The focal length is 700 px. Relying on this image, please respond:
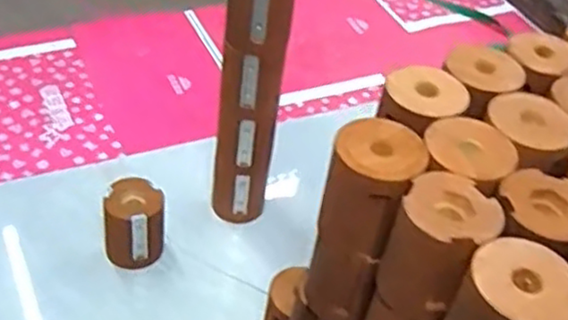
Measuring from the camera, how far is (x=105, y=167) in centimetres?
107.8

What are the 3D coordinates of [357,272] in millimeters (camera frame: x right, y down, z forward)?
(66, 101, 633)

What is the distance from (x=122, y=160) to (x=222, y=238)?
21.0cm

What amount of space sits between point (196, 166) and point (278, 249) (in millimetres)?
195

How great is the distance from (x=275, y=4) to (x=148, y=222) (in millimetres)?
331

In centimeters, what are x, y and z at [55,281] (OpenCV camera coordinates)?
(-30.8, 16.4, 93.6)

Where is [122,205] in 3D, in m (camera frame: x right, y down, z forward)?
(-0.210, 0.059, 0.906)

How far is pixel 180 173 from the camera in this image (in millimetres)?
1096

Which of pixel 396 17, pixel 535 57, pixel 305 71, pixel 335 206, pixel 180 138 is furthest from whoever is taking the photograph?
pixel 396 17

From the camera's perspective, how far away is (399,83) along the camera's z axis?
667 mm

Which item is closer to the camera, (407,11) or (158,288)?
(158,288)

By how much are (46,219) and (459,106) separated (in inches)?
24.04

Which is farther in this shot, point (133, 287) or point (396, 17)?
point (396, 17)

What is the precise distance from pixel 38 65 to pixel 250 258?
0.548 meters

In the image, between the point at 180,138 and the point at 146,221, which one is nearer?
the point at 146,221

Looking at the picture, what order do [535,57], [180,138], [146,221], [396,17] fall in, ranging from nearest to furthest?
[535,57] → [146,221] → [180,138] → [396,17]

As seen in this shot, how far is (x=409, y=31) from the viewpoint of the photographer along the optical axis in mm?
1497

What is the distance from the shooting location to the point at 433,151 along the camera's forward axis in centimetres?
59.6

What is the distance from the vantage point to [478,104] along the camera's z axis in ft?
2.154

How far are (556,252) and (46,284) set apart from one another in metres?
0.666

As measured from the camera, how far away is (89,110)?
3.891 ft

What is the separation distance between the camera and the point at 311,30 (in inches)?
56.14

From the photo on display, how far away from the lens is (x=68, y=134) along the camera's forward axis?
1.139m
